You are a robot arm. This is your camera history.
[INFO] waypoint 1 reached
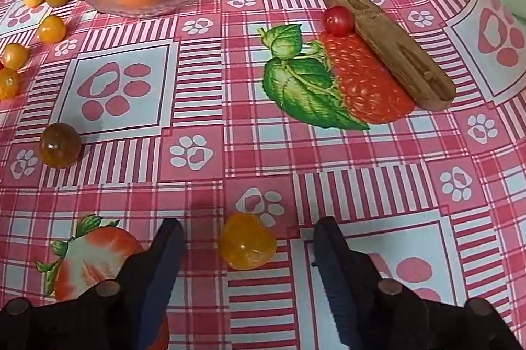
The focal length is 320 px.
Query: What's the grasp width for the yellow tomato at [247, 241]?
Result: about 2.1 cm
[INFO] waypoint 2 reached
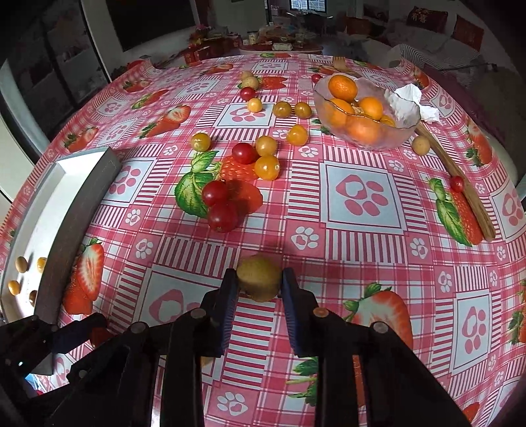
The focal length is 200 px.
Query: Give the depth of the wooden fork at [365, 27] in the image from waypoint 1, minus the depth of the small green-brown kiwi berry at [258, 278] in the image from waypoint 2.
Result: 7.1 cm
